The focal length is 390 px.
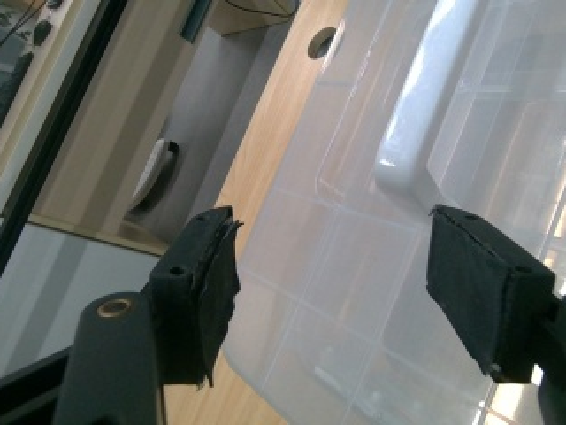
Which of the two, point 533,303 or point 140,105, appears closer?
point 533,303

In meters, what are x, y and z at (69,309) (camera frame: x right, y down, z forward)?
(-0.708, 0.321, 1.292)

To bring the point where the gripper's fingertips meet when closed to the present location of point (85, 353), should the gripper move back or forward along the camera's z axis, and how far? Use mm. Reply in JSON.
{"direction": "back", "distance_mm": 56}

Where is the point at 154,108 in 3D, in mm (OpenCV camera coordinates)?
(-447, -362, 1352)

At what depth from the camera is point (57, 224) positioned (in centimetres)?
125.0

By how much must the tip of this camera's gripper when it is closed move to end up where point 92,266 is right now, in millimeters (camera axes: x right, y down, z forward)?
(-653, 174, 1197)

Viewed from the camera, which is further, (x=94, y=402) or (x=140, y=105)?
(x=140, y=105)

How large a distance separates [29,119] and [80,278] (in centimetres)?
52.2

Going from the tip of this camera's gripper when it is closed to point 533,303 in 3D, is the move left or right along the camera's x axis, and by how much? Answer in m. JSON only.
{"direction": "right", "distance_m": 0.033}

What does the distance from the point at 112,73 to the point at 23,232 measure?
22.41 inches

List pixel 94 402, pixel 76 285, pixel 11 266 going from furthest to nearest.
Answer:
pixel 76 285
pixel 11 266
pixel 94 402

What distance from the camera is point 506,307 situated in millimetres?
70

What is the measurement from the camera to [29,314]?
1.227m

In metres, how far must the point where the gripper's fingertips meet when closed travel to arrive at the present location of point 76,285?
1.390

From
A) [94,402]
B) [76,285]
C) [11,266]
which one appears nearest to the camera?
[94,402]

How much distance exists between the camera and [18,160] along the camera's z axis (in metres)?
1.136

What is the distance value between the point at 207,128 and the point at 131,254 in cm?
66.0

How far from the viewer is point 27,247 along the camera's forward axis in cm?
119.7

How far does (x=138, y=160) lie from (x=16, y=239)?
0.438 metres

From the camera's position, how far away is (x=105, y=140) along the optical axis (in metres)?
1.282

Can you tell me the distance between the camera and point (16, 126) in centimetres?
112.5

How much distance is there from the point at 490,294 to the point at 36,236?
1.388 metres

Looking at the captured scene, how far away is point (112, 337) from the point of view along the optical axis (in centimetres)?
6.0

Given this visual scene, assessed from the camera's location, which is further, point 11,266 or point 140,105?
point 140,105

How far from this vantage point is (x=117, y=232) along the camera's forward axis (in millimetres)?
1360

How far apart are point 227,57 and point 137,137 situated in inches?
25.90

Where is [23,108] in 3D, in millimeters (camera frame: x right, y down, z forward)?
(-751, -301, 1128)
